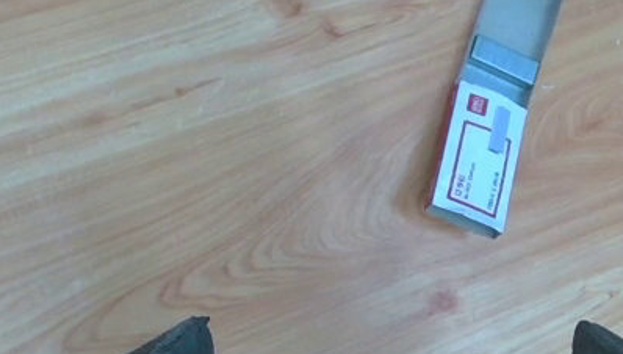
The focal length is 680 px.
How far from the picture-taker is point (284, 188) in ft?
1.05

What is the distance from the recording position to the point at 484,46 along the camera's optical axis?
0.34 m

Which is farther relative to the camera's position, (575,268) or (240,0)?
(575,268)

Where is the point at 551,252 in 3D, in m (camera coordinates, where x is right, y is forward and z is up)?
(0.128, 0.346, -0.040)

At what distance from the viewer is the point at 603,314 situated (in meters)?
0.35

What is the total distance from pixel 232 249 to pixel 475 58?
150 millimetres

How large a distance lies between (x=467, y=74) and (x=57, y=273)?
210mm

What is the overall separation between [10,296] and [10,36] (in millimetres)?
107

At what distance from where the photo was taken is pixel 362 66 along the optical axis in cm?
33.3

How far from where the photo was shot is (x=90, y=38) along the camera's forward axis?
0.31m

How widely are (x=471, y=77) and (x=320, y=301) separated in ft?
0.44

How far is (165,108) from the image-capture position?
313mm

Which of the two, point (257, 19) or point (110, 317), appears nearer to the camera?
point (110, 317)

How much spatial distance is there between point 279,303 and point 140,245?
6.7 centimetres

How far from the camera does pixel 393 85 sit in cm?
33.5

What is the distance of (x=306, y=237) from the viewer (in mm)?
320

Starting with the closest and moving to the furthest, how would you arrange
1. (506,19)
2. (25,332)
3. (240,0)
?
(25,332)
(240,0)
(506,19)

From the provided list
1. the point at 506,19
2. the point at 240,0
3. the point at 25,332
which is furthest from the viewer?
the point at 506,19

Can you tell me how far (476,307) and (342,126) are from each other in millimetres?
114

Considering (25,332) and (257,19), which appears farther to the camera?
(257,19)

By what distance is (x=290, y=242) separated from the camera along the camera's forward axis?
0.32m

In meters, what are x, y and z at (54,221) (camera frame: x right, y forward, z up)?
(-0.107, 0.300, -0.020)

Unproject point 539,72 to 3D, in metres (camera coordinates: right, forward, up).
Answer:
(0.119, 0.350, 0.054)
